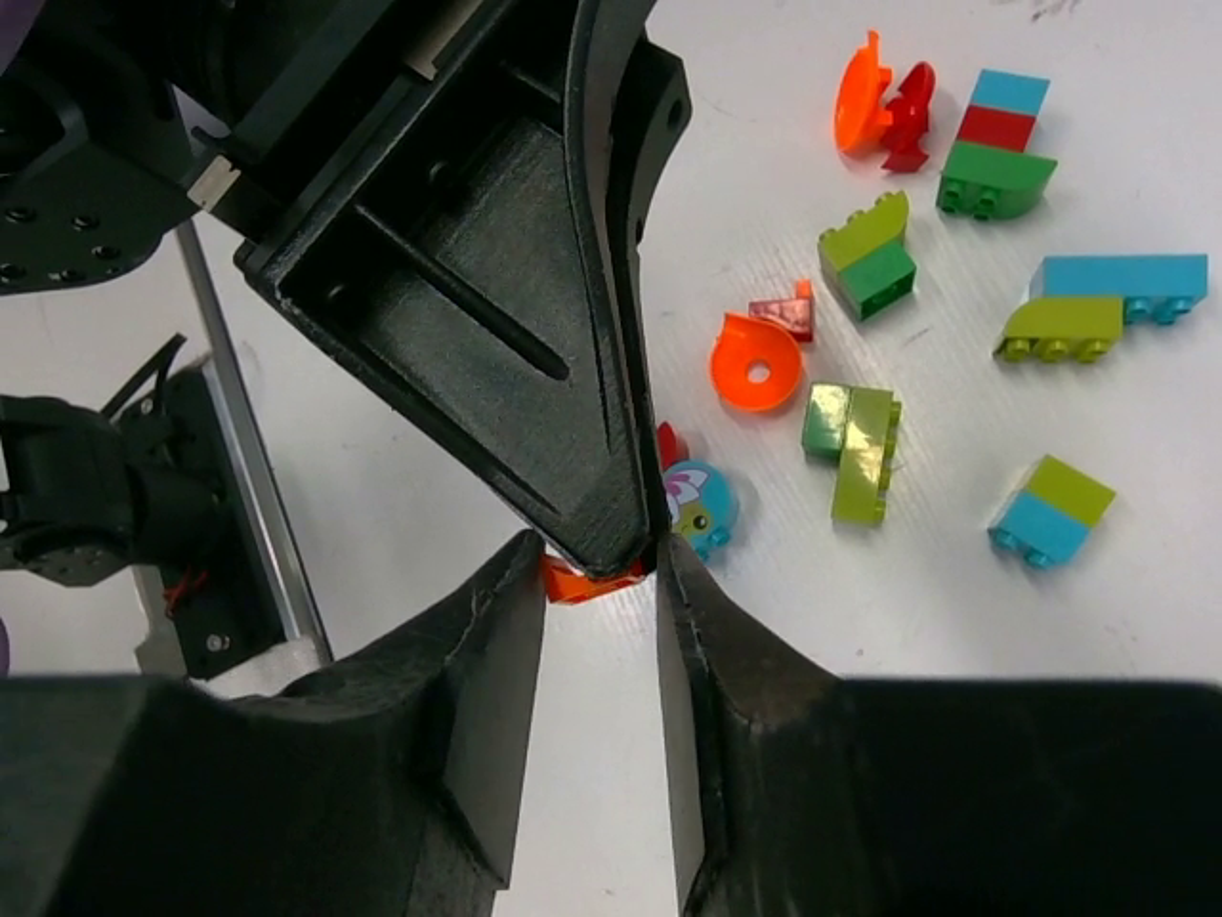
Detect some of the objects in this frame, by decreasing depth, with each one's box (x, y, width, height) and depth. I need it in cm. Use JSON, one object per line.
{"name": "red plastic toy", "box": [880, 61, 56, 111], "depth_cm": 37.3}
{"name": "green toy block", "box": [819, 191, 90, 82], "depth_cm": 36.5}
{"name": "blue and green block", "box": [819, 191, 97, 130], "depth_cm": 36.3}
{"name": "green toy block", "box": [825, 241, 91, 80], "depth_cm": 36.0}
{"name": "green toy block", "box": [802, 382, 50, 76], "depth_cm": 35.7}
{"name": "red toy block", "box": [957, 105, 80, 48], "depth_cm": 35.7}
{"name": "blue toy block", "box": [970, 69, 80, 48], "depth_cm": 35.4}
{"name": "green toy block", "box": [938, 141, 120, 79], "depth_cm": 35.3}
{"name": "blue and green block", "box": [802, 382, 99, 143], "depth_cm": 35.2}
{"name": "blue and green block", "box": [938, 69, 120, 153], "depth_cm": 35.2}
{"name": "green toy block", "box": [832, 388, 69, 137], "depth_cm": 35.0}
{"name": "green toy block", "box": [995, 296, 130, 67], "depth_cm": 32.9}
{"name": "blue toy block", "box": [1035, 254, 174, 71], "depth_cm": 32.3}
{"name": "blue and green block", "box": [989, 457, 126, 112], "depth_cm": 32.3}
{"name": "blue toy block", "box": [989, 491, 101, 78], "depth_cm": 32.2}
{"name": "green toy block", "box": [1023, 455, 92, 72], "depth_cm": 32.1}

